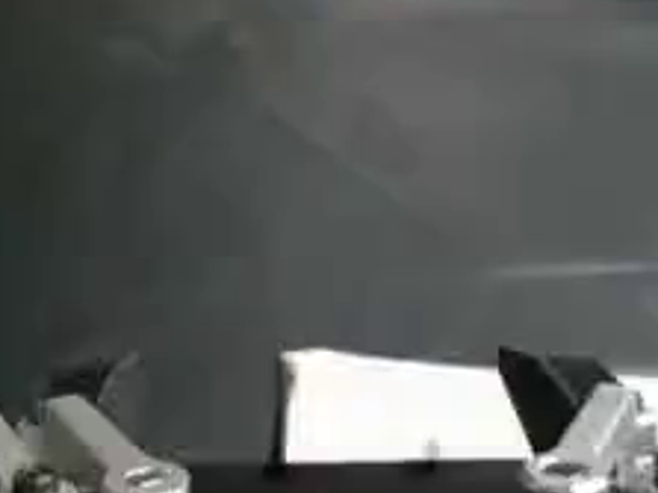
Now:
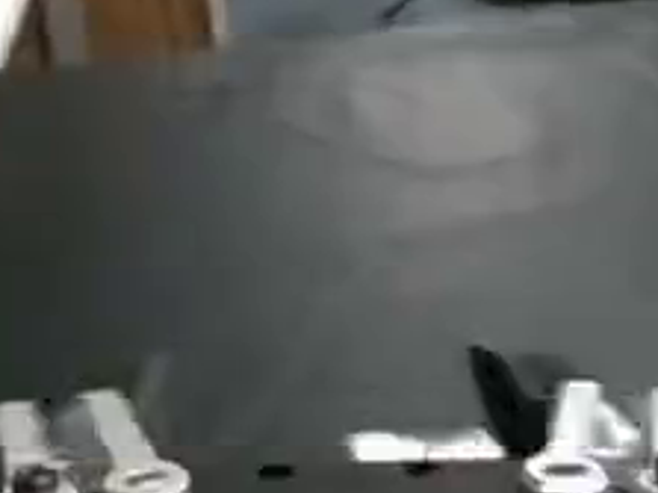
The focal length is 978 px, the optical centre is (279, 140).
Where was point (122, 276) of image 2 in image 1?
[32, 375]
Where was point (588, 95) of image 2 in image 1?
out of view
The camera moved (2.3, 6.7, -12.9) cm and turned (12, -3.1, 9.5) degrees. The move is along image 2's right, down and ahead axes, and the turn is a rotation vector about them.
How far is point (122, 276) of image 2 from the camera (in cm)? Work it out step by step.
Match in image 1: (32, 375)
Lens distortion: small
With the camera's turn undone = (32, 375) rotated by (-12, 3.1, -9.5) degrees = (133, 639)
Parallax in y = 639 - 276 = 363 px
Pixels from centre = 639 - 140 = 499 px
Depth = (focal length · move down - pixels from centre · move ahead) / parallax = (978 · 6.7 - 499 · (-12.9)) / 363 = (6552.6 - (-6437.1)) / 363 = 12989.7 / 363 = 35.8 cm
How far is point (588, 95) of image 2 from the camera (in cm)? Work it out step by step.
Match in image 1: out of view, so can't triangulate
Depth by eye ≈ 43.9 cm
